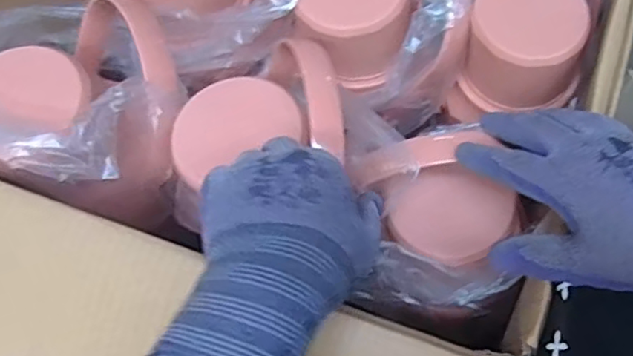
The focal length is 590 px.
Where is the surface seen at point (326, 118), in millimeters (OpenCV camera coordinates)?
(11, -44, 444)

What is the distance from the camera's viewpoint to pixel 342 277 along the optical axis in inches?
13.02

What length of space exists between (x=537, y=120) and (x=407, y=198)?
0.12 meters

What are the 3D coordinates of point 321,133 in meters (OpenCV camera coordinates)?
(0.007, -0.032, 0.441)

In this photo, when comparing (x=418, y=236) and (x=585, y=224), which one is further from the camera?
(x=418, y=236)

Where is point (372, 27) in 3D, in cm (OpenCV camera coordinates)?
(5.0, -12.9, 50.8)

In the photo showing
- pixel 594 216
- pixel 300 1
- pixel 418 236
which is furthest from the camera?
pixel 300 1

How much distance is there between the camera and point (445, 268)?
16.53 inches

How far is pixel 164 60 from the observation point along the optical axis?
1.670 feet

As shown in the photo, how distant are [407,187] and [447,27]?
15.1cm

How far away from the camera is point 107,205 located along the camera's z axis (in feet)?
1.62

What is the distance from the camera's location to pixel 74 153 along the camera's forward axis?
0.48 m

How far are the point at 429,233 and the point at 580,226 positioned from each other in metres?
0.14

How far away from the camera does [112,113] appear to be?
0.45 metres

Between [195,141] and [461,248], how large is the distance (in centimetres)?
21.8

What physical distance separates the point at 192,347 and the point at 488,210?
0.22 metres

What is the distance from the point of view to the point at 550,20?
464mm

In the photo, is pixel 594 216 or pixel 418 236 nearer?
pixel 594 216

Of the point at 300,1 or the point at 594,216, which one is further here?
the point at 300,1

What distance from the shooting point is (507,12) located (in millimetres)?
474

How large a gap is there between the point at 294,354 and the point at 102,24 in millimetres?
425

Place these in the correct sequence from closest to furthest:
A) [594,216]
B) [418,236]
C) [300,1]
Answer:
[594,216] < [418,236] < [300,1]

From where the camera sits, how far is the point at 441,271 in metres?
0.42
